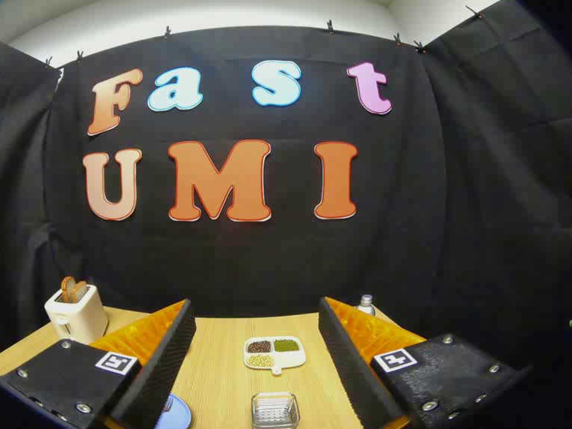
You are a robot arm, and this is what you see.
Between the spot at (x=261, y=276) and the cream toaster near (x=77, y=313), the lens is nearest to the cream toaster near (x=77, y=313).
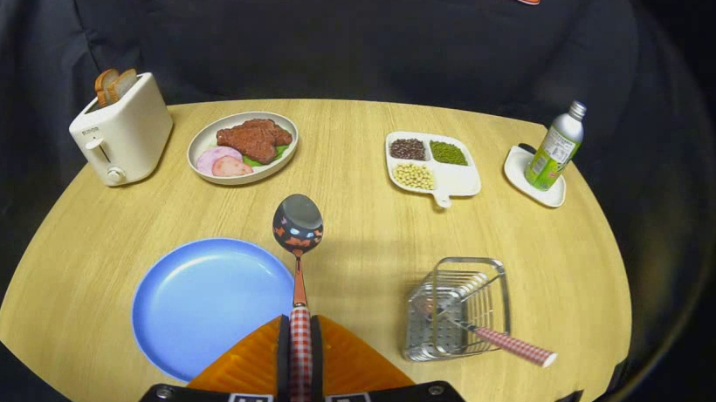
Between the blue plate near (x=197, y=305) and the round wooden table near (x=362, y=245), the lens is nearest to the blue plate.
